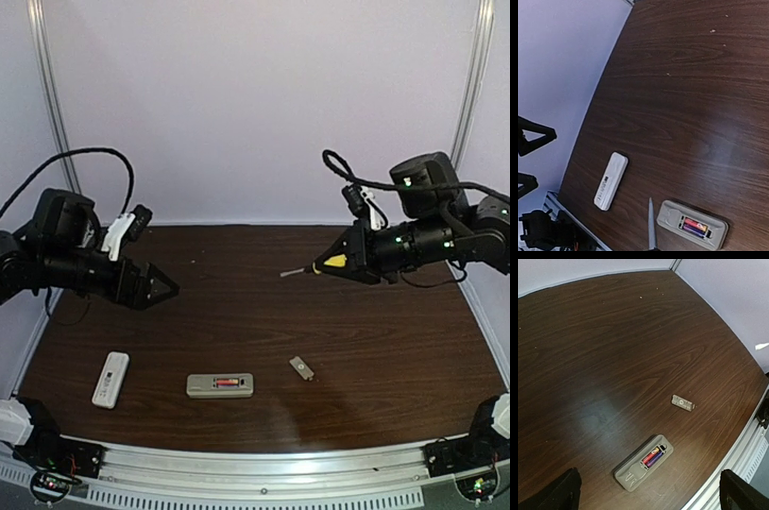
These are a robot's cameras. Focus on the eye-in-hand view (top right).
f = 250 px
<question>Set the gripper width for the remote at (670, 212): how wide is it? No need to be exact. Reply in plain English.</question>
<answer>Measured across, the remote at (670, 212) comes to 5 centimetres.</answer>
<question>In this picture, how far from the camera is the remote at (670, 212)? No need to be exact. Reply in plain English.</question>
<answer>The remote at (670, 212) is at a depth of 43 centimetres.</answer>
